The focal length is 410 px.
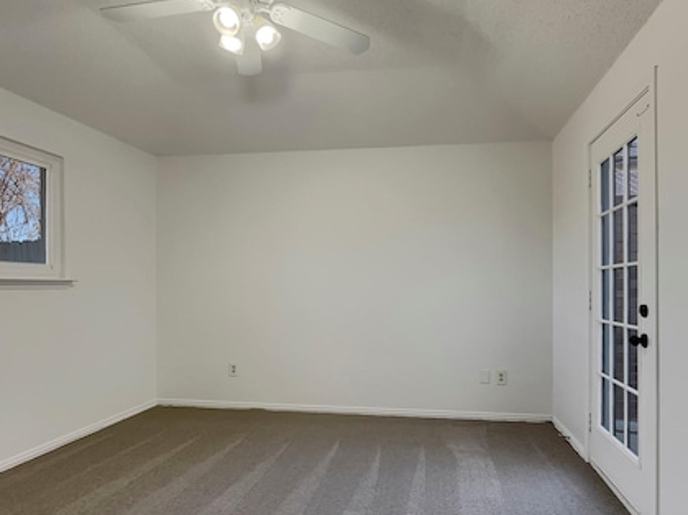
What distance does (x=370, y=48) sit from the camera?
2164mm

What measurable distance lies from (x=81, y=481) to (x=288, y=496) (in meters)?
1.20

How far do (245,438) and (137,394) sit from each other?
1307mm

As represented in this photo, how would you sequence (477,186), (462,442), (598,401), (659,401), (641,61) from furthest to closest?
(477,186) → (462,442) → (598,401) → (641,61) → (659,401)

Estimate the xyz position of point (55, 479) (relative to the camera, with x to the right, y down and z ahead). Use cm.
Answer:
(-161, 127, 236)

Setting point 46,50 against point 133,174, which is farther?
point 133,174

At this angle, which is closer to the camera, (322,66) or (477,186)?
(322,66)

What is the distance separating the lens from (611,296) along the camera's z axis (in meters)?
2.12

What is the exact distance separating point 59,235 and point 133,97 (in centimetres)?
111

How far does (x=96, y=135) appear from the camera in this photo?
3425 millimetres

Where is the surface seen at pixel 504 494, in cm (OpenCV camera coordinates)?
(86, 125, 197)

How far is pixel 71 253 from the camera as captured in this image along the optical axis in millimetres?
3140

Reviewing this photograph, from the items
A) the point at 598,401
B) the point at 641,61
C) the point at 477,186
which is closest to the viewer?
the point at 641,61

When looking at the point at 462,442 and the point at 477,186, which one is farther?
the point at 477,186

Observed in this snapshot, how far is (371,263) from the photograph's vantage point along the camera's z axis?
11.6 feet

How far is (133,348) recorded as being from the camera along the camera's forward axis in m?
3.65

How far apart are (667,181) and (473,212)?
71.3 inches

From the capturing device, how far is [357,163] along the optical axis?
3.63m

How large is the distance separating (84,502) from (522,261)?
3.25m

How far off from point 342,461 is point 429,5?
8.02ft

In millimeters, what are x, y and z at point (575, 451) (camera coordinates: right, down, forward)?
(1541, 1290, 2451)

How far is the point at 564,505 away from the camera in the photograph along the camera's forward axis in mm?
1826

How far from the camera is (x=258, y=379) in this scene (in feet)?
12.0
